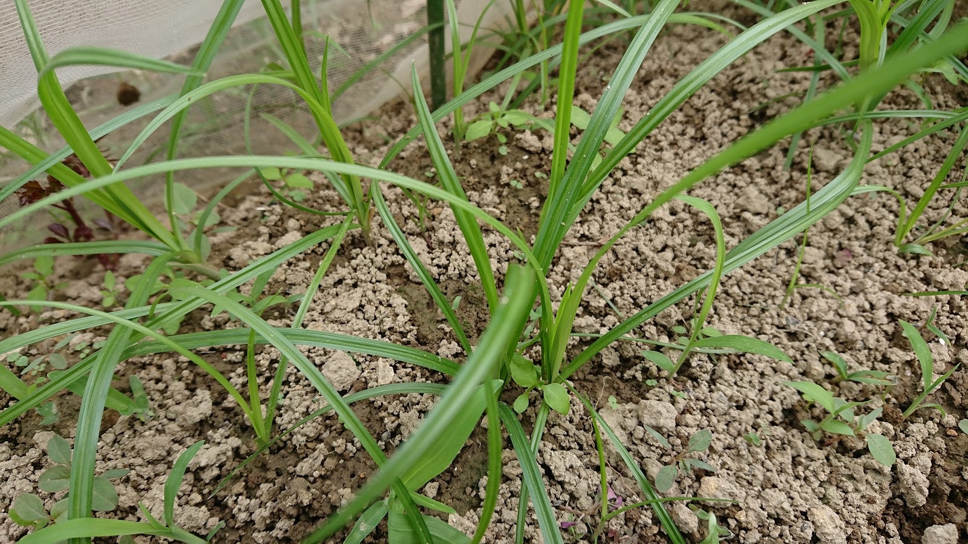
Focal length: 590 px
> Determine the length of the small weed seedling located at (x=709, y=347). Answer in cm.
8.2
